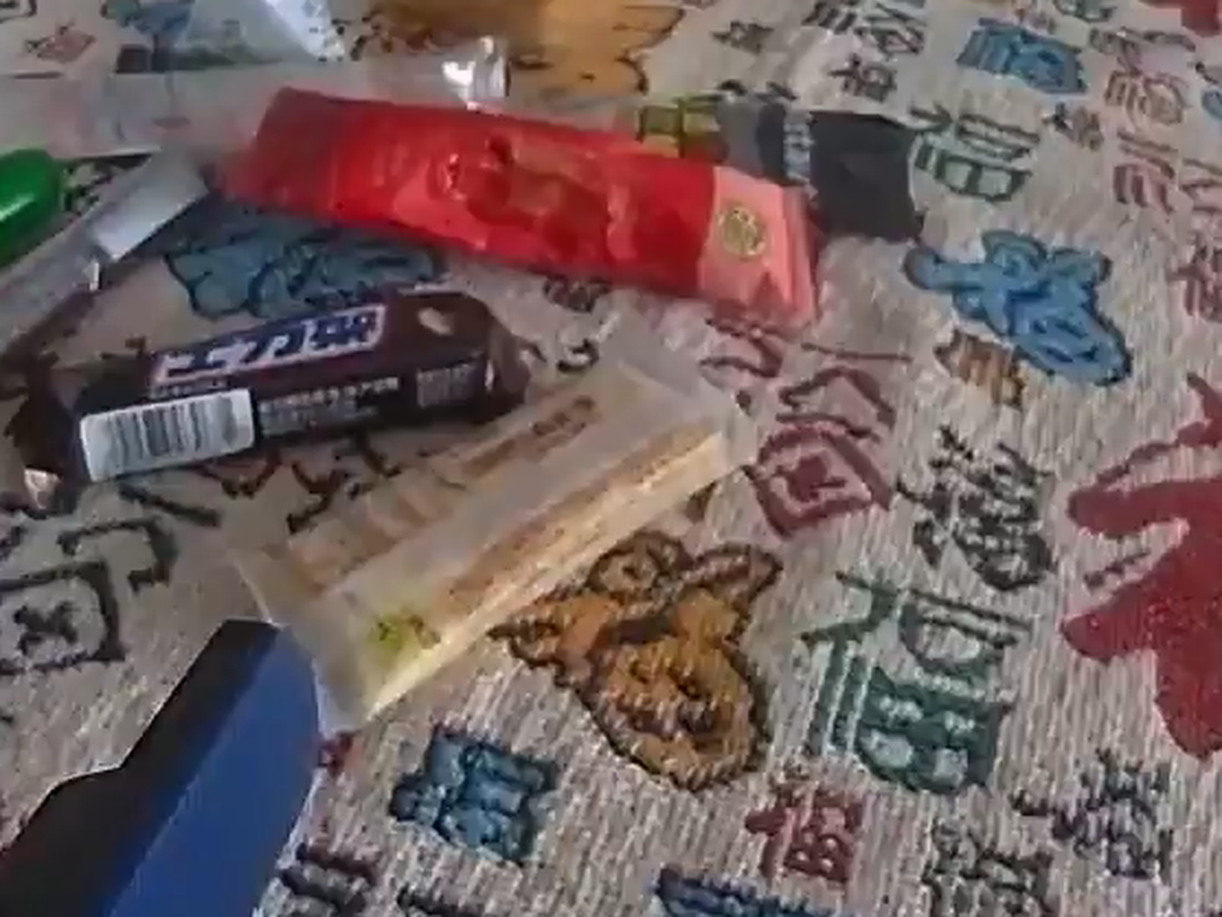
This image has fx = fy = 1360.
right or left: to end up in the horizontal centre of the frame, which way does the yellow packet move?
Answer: right
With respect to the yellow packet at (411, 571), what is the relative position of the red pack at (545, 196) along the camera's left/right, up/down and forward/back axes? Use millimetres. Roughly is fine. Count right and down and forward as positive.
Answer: [+10, -67, +84]
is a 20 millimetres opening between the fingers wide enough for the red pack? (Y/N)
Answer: N.
